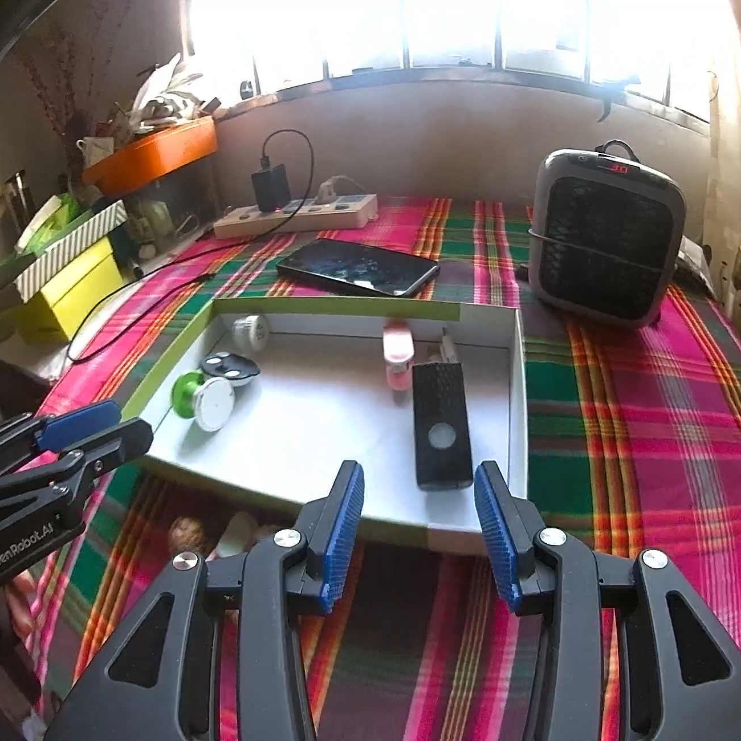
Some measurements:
A caption banner slides in from one edge of the photo. From which edge, top or bottom, must it come to cover the black remote before the phone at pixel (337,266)?
Bottom.

Applying a synthetic depth-of-field filter focused right near the lens, which would lose more detail, the phone or the black remote?
The phone.

